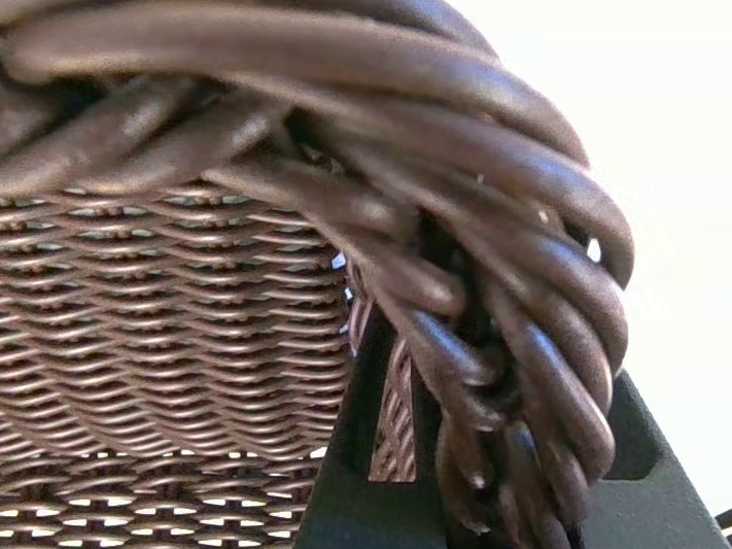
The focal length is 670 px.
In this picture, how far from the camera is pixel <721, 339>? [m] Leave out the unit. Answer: 0.249
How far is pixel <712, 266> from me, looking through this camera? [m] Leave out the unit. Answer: 0.228
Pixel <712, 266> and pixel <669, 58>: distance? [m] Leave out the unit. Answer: 0.083
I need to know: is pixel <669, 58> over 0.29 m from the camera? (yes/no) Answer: no
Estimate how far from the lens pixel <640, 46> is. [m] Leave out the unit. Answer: 0.180
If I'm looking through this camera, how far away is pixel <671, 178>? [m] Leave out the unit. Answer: 0.206
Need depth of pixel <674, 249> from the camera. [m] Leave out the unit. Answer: 0.223
